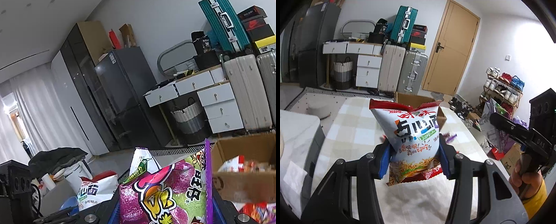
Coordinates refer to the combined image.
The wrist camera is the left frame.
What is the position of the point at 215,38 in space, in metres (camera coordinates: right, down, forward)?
(0.852, -0.920, 1.644)

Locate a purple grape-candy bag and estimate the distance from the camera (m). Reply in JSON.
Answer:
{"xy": [162, 209], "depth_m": 0.086}

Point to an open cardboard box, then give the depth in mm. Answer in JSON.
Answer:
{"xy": [249, 186], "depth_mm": 317}

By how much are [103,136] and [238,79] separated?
319.0 centimetres

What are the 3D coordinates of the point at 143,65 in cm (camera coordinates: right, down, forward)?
(8.4, -85.5, 292.3)

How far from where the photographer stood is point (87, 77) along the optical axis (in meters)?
3.386

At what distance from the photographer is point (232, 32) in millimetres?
1401

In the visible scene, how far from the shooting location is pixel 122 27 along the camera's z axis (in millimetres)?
2990

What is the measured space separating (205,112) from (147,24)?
1938 millimetres

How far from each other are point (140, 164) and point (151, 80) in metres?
2.895

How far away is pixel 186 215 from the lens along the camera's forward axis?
0.080m

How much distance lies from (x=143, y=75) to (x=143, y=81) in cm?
11.2

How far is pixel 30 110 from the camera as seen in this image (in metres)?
3.744

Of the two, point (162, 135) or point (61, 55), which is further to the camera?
point (61, 55)

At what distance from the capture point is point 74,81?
148.87 inches

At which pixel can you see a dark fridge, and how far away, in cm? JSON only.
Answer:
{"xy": [119, 90], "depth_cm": 286.4}

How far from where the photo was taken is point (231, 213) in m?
0.063

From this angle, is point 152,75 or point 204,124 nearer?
point 204,124

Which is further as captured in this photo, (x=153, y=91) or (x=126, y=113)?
(x=126, y=113)

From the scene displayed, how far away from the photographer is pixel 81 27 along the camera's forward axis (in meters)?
3.061
